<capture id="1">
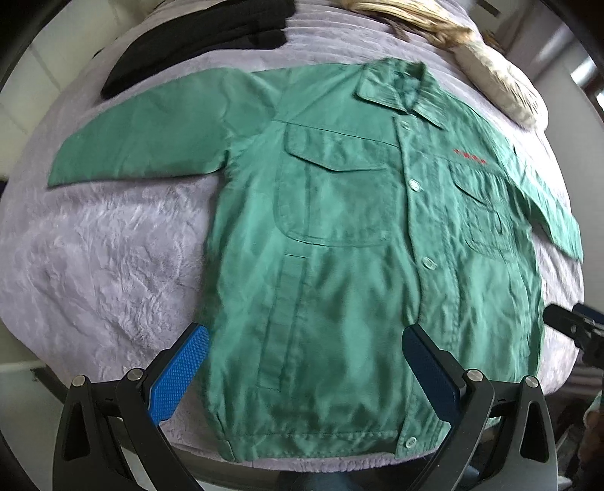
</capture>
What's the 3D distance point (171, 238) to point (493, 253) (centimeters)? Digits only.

48.2

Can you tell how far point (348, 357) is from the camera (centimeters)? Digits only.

22.4

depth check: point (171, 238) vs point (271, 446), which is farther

point (171, 238)

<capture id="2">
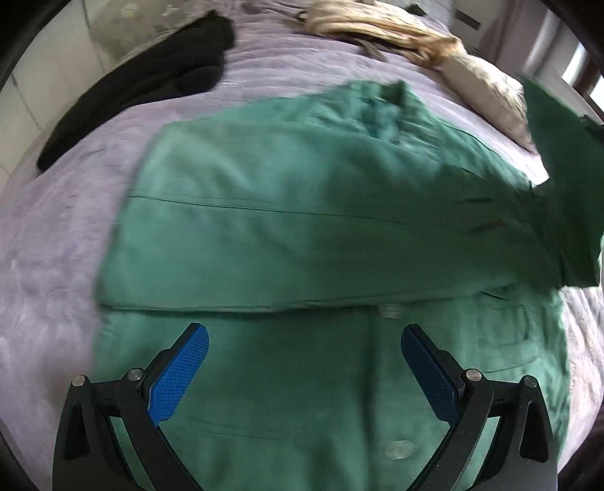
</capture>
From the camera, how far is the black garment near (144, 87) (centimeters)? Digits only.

22.1

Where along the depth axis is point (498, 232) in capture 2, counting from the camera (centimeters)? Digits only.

18.3

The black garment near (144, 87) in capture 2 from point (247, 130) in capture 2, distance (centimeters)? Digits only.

23.6

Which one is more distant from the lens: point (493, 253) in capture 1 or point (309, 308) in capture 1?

point (493, 253) in capture 1

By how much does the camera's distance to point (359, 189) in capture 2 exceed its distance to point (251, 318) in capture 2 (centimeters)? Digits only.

3.5

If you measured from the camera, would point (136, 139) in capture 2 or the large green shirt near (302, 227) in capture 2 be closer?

large green shirt near (302, 227) in capture 2

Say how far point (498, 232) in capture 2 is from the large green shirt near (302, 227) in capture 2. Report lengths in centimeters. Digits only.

21.1

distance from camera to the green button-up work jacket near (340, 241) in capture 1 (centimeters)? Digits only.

27.0

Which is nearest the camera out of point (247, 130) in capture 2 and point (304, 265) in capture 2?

point (304, 265) in capture 2

